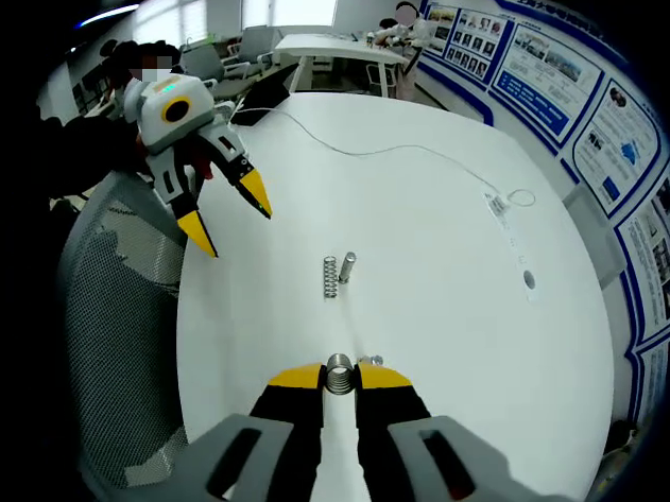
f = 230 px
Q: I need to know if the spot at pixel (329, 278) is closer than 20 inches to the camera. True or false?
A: True
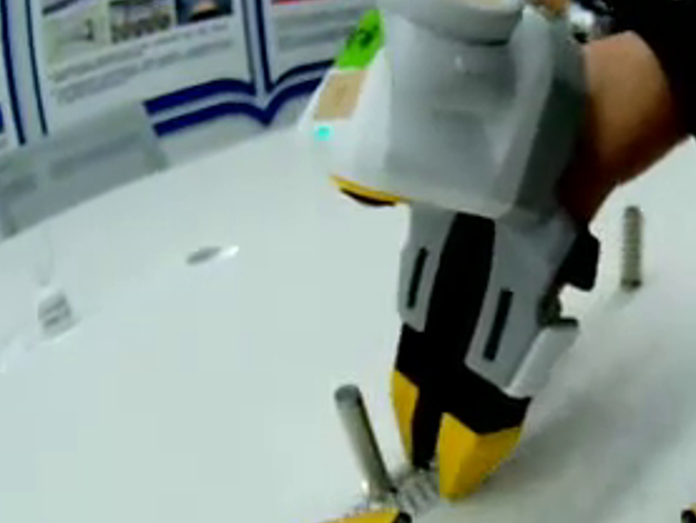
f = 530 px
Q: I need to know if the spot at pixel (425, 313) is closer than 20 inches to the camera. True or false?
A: True
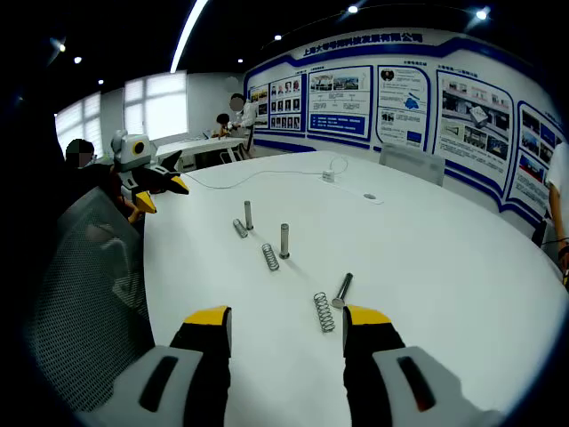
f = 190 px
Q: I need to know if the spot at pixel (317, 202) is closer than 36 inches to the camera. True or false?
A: True
